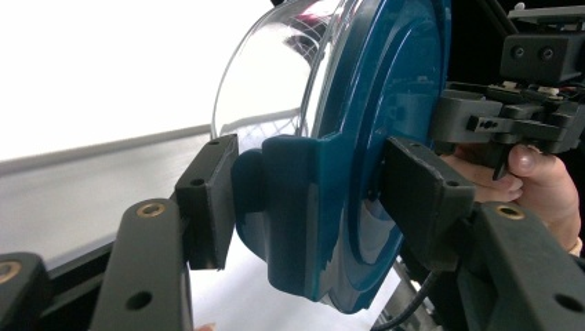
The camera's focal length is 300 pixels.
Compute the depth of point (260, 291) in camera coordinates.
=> 37.8cm
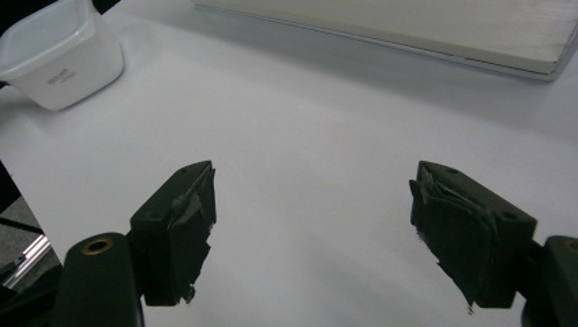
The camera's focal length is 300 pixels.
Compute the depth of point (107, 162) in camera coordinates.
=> 27.5cm
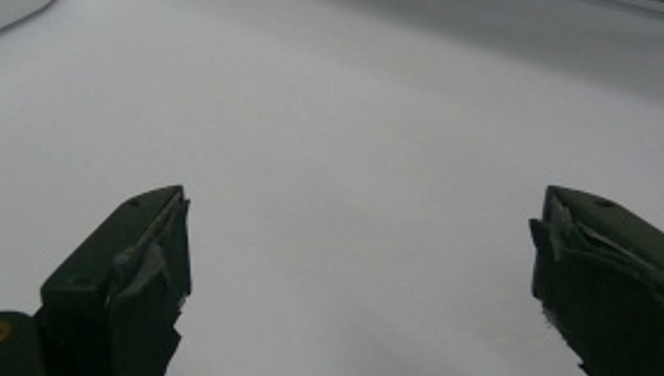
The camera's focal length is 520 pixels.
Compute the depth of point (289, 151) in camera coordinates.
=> 22.6cm
